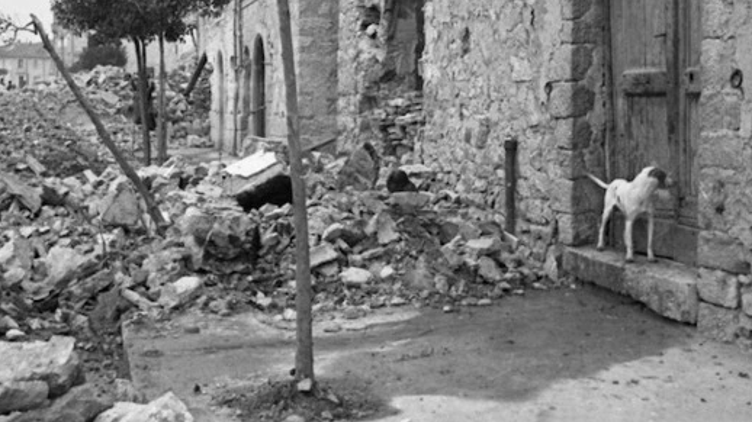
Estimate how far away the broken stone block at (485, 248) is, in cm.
612.5
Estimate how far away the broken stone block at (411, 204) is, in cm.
712.5
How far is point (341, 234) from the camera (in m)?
6.430
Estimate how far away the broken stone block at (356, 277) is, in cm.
584.8
